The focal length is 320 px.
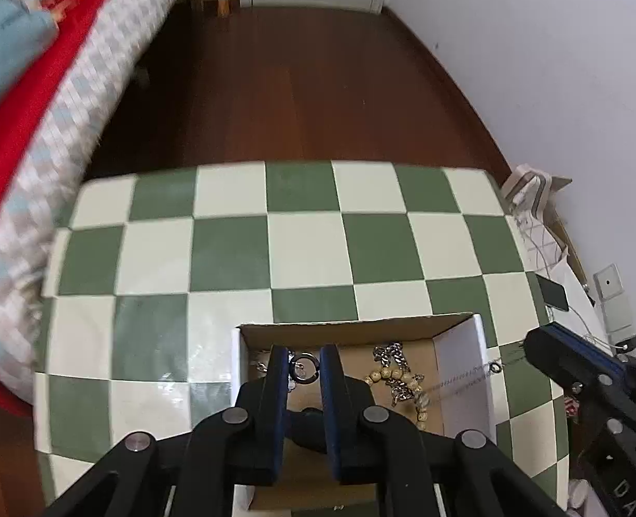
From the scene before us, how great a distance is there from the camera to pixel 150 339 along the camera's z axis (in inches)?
9.42

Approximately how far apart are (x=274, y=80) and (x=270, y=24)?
2.122 ft

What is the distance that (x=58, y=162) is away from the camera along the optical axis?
0.313 meters

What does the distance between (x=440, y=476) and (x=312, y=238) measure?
0.844 feet

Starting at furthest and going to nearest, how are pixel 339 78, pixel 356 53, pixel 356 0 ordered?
pixel 356 0 > pixel 356 53 > pixel 339 78

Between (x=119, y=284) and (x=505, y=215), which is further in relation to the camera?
(x=505, y=215)

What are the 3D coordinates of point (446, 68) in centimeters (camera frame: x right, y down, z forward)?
(62.0, -90.6, 123.4)

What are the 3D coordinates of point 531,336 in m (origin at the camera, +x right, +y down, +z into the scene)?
(0.098, 0.035, 0.119)

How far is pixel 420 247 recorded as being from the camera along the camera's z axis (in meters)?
0.318

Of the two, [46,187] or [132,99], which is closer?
[46,187]

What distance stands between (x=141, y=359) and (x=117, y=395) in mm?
41

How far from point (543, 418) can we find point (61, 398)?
0.489 m

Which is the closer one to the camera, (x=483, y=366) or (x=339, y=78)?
(x=483, y=366)

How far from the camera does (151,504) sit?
4.6 centimetres

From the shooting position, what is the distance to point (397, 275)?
0.984 feet

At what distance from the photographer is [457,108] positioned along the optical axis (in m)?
1.200

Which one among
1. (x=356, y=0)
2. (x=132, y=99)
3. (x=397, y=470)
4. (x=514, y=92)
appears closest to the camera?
(x=397, y=470)

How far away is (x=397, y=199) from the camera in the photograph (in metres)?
0.342

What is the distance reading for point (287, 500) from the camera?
0.156 metres

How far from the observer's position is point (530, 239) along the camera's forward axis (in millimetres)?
674

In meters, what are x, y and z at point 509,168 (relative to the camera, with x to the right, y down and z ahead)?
(0.697, -0.328, 0.970)

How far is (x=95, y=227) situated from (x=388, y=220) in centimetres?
31.2

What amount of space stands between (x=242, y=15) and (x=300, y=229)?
72.48 inches
